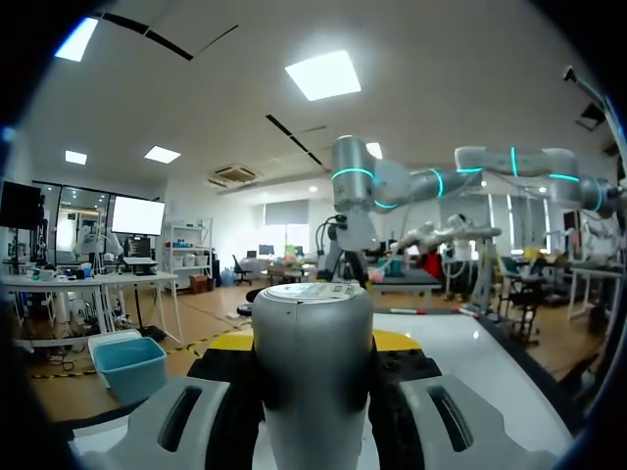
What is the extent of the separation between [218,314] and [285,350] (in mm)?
3195

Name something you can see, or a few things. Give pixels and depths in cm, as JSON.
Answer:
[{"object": "probe", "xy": [313, 371], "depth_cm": 6.3}]

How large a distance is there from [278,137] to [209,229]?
315.8 cm

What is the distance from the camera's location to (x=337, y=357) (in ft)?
0.212

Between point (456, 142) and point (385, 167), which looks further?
point (456, 142)

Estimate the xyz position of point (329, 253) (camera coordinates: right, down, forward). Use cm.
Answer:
(2.3, 2.3, 43.5)

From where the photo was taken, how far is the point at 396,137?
8.709ft

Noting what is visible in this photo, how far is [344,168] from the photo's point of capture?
0.448 m

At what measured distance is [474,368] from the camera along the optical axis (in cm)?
27.0

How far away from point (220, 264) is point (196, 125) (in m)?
3.690

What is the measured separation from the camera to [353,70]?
1392 mm

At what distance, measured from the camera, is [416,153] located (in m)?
3.047

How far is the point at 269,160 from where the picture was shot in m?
3.535

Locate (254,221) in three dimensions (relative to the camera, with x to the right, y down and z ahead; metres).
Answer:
(-1.895, -0.607, 5.895)

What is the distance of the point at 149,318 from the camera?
80.18 inches

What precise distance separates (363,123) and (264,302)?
2897 millimetres

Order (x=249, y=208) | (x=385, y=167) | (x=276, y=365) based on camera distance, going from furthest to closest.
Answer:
1. (x=249, y=208)
2. (x=385, y=167)
3. (x=276, y=365)

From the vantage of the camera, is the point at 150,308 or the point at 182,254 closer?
the point at 150,308
